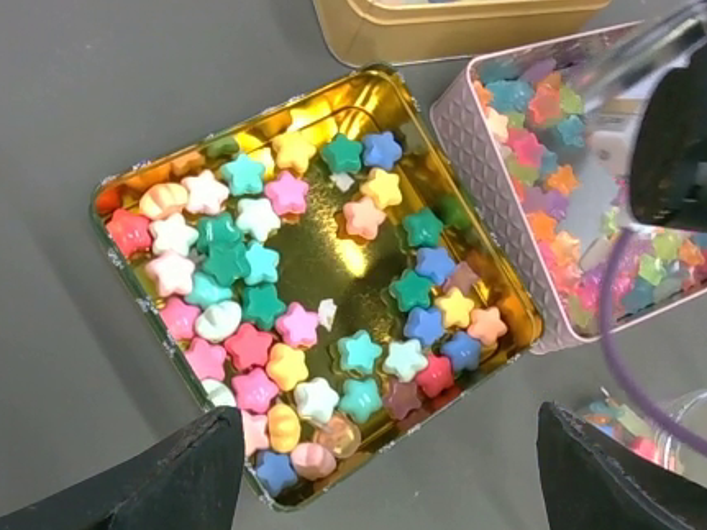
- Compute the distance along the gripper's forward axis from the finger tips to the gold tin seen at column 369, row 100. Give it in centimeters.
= 25.0
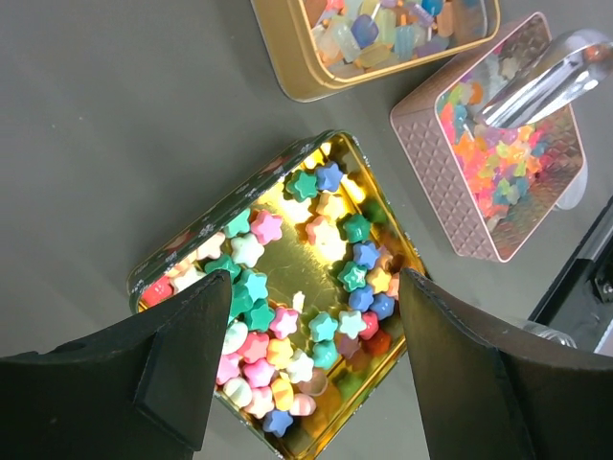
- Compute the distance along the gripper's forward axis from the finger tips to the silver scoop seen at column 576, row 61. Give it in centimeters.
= 23.1
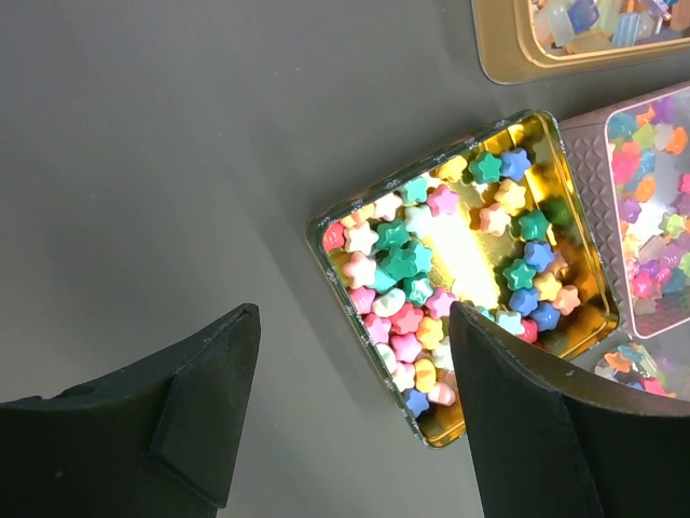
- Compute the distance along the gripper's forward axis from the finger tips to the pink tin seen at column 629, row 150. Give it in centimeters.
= 19.8
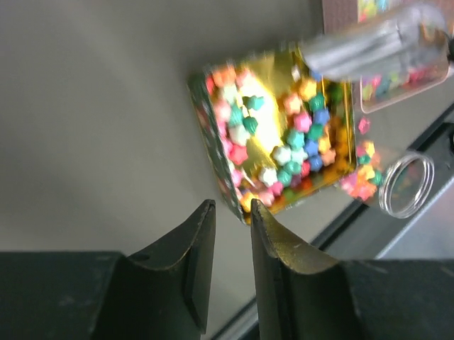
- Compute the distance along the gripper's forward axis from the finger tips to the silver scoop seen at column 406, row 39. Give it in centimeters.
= 13.1
